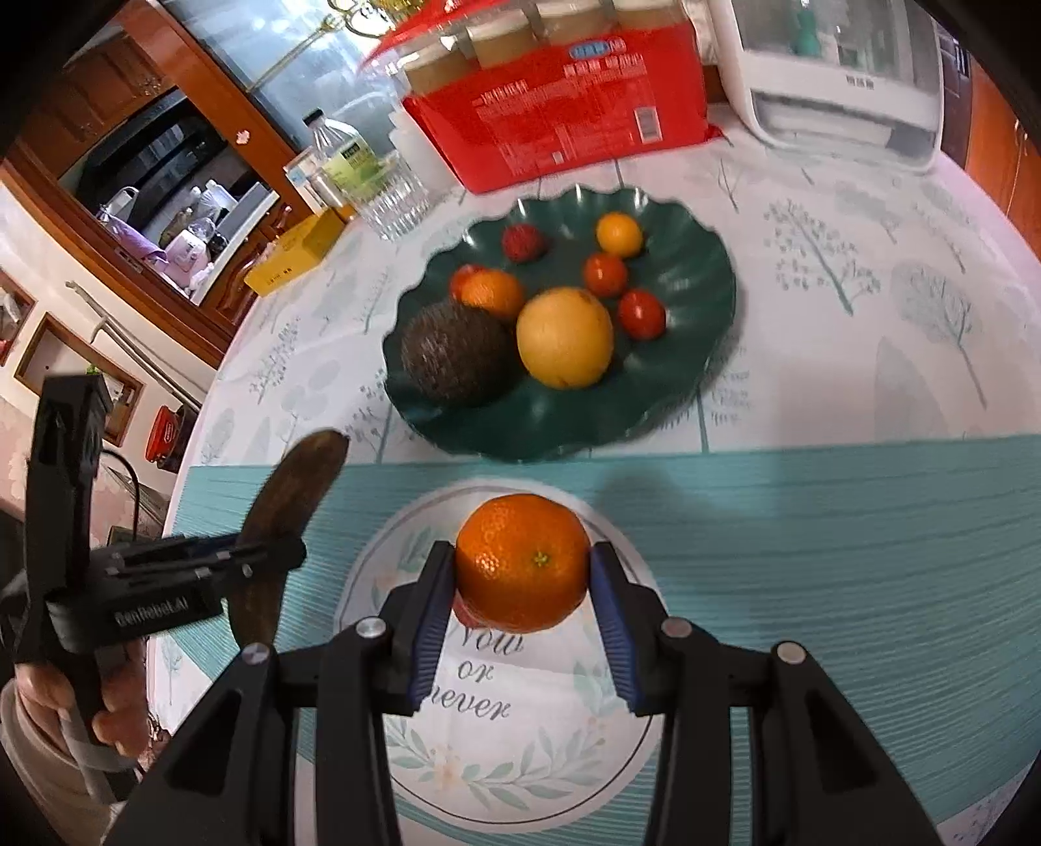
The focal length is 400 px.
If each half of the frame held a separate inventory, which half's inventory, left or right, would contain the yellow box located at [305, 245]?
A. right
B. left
B

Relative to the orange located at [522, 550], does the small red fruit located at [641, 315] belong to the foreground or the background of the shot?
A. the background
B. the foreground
A

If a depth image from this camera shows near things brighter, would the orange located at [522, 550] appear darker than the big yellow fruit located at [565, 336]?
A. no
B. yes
A

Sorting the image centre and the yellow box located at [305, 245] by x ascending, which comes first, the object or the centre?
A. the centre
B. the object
B

